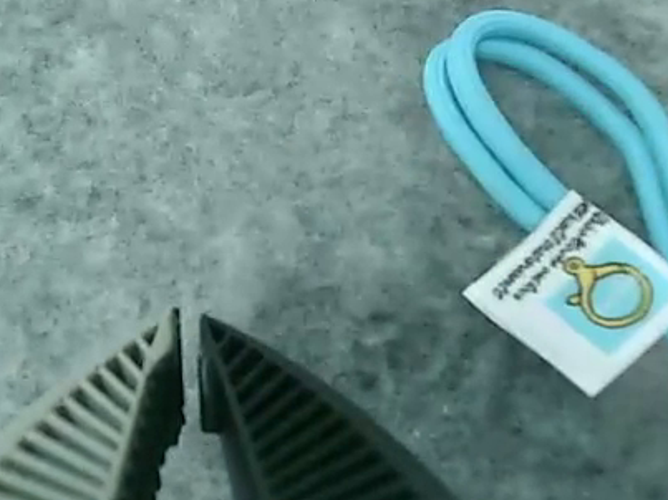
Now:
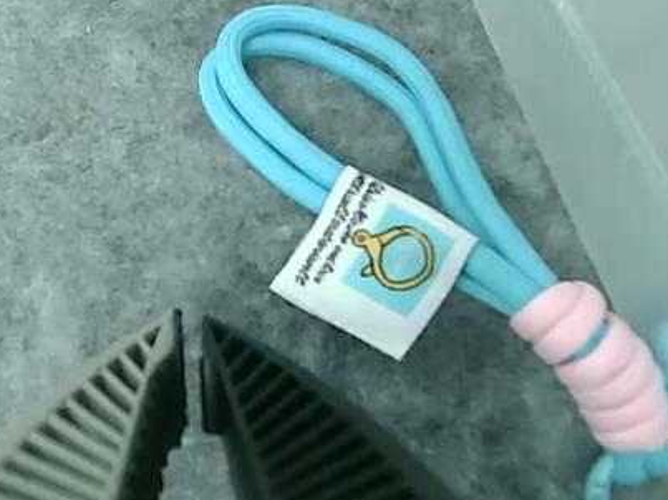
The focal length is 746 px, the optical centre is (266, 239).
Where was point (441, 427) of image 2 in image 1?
[601, 473]
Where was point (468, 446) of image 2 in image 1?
[627, 498]
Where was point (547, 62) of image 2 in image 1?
out of view
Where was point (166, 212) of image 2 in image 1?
[362, 195]
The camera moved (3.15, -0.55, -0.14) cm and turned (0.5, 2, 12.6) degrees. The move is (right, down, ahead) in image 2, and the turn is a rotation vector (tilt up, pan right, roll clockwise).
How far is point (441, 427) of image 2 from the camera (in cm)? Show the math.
Match in image 1: (601, 473)
Lens distortion: small
Corrected for the turn = (601, 473) rotated by (-0.5, -2, -12.6) degrees = (614, 401)
Shift in x = 614 − 441 = 173 px
Pixels from centre = 614 − 266 = 348 px
Depth = (focal length × move right − pixels from centre × move ahead) ÷ shift = (746 × 3.15 − 348 × (-0.14)) ÷ 173 = (2349.9 − (-48.72)) ÷ 173 = 2398.62 ÷ 173 = 13.9 cm
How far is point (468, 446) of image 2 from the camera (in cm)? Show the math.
Match in image 1: (627, 498)
Lens distortion: small
Corrected for the turn = (627, 498) rotated by (-0.5, -2, -12.6) degrees = (644, 420)
Shift in x = 644 − 468 = 176 px
Pixels from centre = 644 − 266 = 378 px
Depth = (focal length × move right − pixels from centre × move ahead) ÷ shift = (746 × 3.15 − 378 × (-0.14)) ÷ 176 = (2349.9 − (-52.92)) ÷ 176 = 2402.82 ÷ 176 = 13.7 cm
